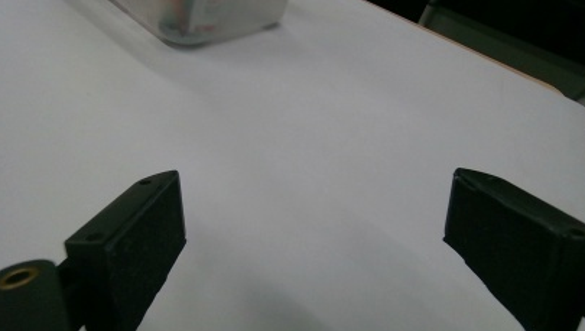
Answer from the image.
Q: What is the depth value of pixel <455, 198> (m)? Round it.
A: 0.09 m
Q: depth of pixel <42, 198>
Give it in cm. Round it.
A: 14 cm
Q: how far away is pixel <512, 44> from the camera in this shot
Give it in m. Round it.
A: 1.44 m
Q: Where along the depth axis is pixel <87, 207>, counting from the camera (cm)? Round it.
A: 14 cm
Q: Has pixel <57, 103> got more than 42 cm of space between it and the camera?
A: No
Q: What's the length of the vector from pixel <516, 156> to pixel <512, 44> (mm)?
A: 1563 mm
